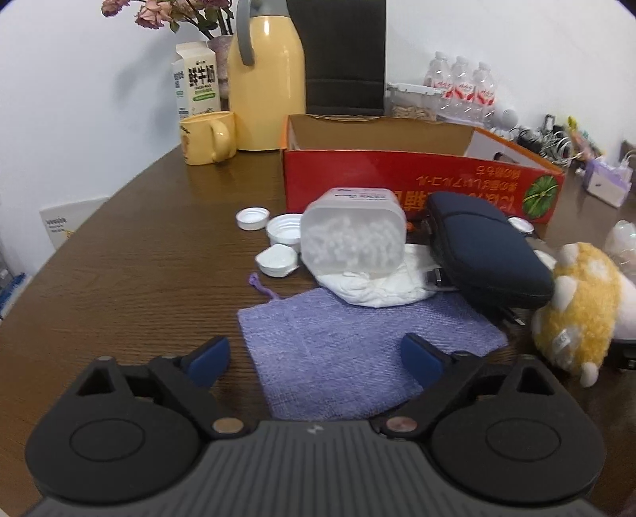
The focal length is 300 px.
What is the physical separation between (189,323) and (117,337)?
5.5cm

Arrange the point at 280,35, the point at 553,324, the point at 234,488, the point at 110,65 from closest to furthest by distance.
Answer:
the point at 234,488 → the point at 553,324 → the point at 280,35 → the point at 110,65

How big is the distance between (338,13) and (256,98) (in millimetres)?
281

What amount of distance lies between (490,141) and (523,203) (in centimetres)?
18.5

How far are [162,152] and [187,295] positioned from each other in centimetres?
71.2

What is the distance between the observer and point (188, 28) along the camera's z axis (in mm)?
520

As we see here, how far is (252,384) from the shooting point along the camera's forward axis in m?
0.144

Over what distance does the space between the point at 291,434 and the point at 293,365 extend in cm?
8.9

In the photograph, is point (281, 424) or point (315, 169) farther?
point (315, 169)

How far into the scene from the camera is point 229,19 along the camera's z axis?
16.83 inches

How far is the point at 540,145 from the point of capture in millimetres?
612

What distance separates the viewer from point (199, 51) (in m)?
0.445

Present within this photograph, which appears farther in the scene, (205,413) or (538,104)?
(538,104)

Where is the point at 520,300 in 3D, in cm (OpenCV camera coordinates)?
(10.8, 1.8, 13.0)

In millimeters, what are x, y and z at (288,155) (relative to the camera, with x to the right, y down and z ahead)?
(-23, -90, 230)

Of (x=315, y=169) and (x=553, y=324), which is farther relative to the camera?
(x=315, y=169)

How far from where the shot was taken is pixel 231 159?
0.457 meters

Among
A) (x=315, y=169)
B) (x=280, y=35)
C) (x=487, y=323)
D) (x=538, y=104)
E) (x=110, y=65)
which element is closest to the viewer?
(x=487, y=323)

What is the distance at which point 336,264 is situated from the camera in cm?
18.9

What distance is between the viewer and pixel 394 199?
0.682ft

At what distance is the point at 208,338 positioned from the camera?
16.8 cm

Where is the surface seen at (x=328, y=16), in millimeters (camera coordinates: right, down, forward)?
(26, -513, 452)

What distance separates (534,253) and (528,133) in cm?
73.8
